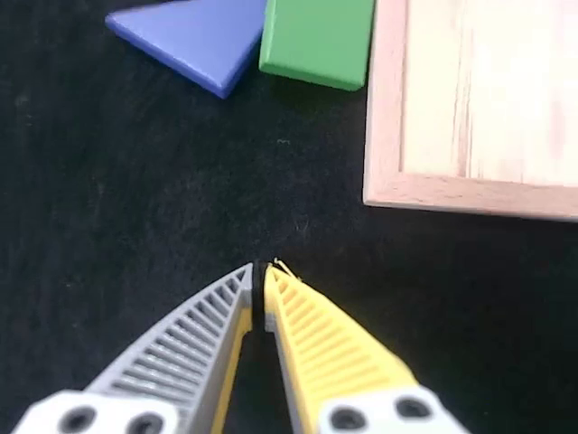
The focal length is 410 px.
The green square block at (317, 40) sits 5.3 inches from the camera.
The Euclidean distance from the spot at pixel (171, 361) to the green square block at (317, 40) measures 4.2 inches.
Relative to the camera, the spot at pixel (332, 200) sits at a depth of 5.4 inches.
